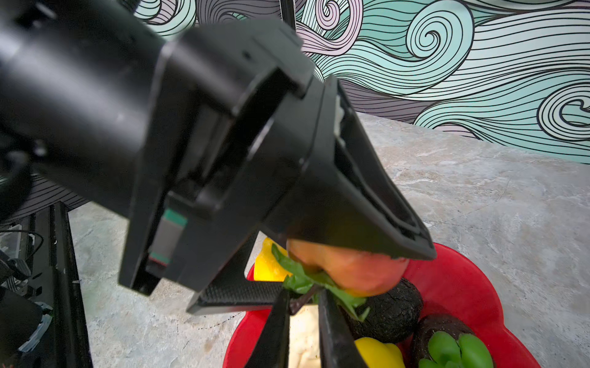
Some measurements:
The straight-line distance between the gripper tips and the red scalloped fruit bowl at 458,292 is 20.8 cm.
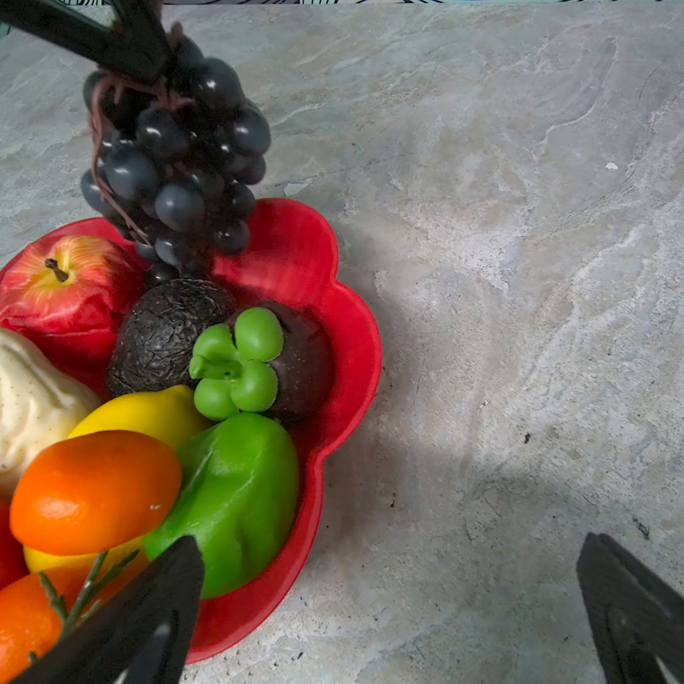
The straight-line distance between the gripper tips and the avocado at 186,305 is 15.7 cm.
